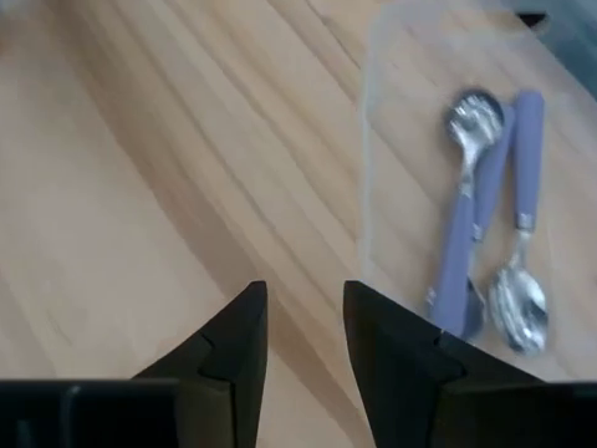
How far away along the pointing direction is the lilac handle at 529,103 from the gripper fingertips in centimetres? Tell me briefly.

About 19 centimeters, forward only.

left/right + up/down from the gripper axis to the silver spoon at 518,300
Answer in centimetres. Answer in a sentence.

In the gripper's frame, pointing the fingers straight at the silver spoon at 518,300 calls for a shift of 14 centimeters right and 7 centimeters down.

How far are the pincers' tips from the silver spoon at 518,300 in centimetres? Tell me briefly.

20 centimeters in a straight line.

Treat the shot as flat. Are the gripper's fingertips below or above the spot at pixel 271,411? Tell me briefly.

In the shot, the gripper's fingertips are above the spot at pixel 271,411.

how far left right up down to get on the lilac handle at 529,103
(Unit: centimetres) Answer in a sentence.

The move is 16 centimeters right and 4 centimeters up.

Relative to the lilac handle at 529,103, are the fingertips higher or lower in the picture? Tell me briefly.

In the picture, the fingertips appear lower than the lilac handle at 529,103.

